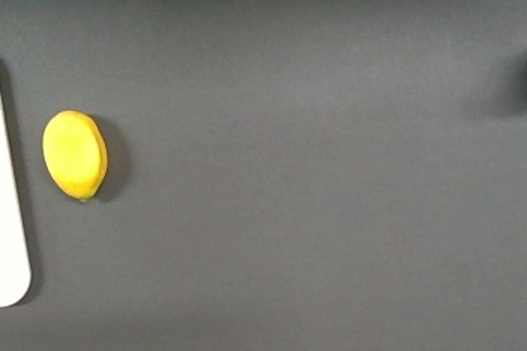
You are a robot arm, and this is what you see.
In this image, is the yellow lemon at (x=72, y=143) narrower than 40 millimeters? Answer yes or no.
No
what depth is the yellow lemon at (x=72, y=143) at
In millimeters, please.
549 millimeters
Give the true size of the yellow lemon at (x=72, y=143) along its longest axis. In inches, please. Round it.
3 inches
